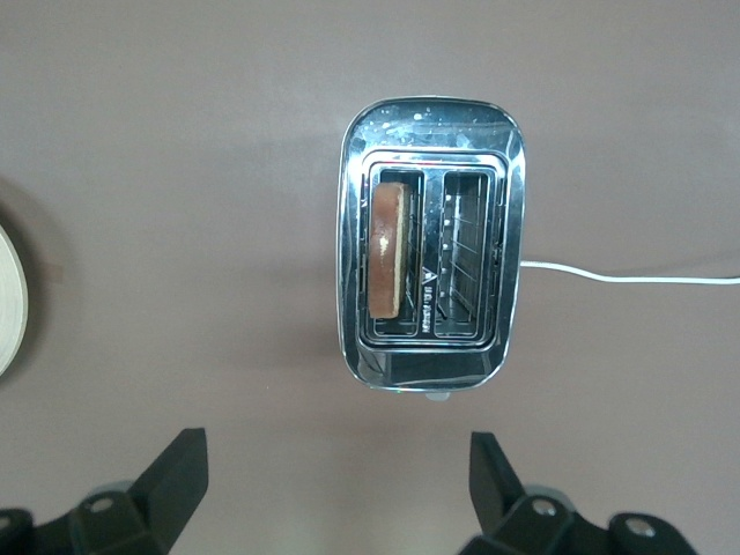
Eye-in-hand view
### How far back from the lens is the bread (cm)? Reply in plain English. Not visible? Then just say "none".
The bread has a depth from the camera of 34.6 centimetres.

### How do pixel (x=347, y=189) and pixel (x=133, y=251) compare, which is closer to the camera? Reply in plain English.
Comparing pixel (x=347, y=189) and pixel (x=133, y=251), the smaller distance from the camera belongs to pixel (x=347, y=189).

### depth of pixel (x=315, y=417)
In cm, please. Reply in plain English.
Seen from the camera, pixel (x=315, y=417) lies at a depth of 59.4 centimetres.

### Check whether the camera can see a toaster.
yes

